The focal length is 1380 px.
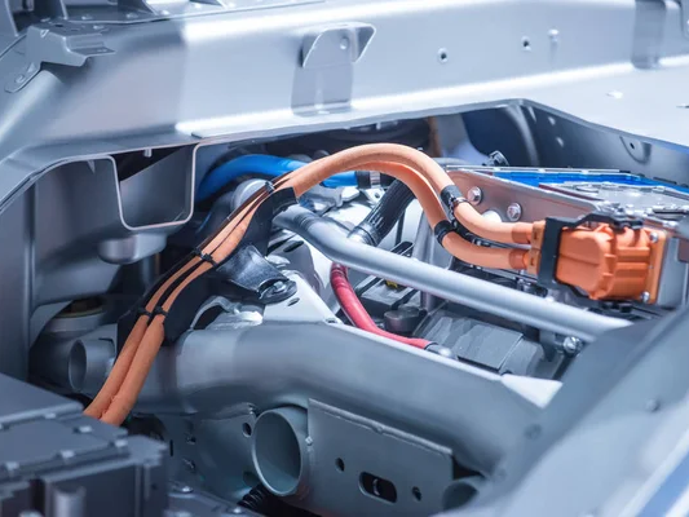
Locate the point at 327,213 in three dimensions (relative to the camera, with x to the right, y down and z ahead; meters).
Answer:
(-0.04, -0.10, 3.00)

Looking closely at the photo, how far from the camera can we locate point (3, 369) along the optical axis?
2.69 meters

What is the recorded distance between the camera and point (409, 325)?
9.05ft

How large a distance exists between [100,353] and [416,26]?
983mm

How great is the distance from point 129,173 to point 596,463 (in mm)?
1332

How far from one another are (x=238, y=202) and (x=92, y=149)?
40cm

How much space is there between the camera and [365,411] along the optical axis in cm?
238

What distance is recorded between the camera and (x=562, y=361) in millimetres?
2524

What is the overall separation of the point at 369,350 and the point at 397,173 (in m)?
0.46

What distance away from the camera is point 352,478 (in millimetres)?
2394

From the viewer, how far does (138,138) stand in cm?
263

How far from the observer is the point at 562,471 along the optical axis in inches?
67.2

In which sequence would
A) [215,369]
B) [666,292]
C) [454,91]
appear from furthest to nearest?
[454,91] → [215,369] → [666,292]

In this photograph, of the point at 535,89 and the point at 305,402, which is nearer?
the point at 305,402

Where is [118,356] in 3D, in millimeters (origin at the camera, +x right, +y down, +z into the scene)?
(-437, 189, 2674)

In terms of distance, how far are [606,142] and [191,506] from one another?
51.8 inches

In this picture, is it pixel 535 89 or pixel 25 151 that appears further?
pixel 535 89

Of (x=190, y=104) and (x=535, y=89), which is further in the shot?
(x=535, y=89)

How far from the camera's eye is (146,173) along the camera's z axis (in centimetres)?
272

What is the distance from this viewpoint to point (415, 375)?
2320 millimetres

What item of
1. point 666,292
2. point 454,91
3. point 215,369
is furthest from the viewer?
point 454,91

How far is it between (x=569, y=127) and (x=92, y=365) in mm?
1188

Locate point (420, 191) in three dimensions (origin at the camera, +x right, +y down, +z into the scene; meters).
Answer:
(0.15, -0.13, 2.68)
